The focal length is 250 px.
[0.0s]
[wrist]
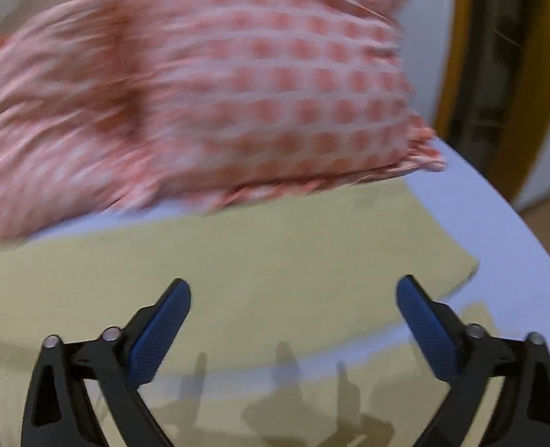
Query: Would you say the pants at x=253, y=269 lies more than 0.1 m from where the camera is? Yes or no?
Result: Yes.
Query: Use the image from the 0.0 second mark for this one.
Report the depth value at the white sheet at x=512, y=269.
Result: 0.188 m.
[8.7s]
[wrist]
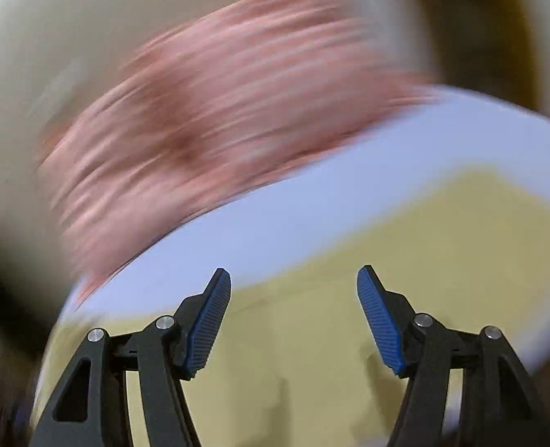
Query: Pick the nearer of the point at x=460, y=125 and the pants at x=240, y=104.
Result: The point at x=460, y=125.
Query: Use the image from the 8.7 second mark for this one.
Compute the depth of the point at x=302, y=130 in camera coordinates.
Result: 0.360 m.
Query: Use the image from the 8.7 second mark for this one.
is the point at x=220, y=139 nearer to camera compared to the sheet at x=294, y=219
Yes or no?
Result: No.
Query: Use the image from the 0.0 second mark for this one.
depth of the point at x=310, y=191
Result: 0.290 m.
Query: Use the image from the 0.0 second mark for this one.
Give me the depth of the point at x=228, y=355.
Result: 0.164 m.
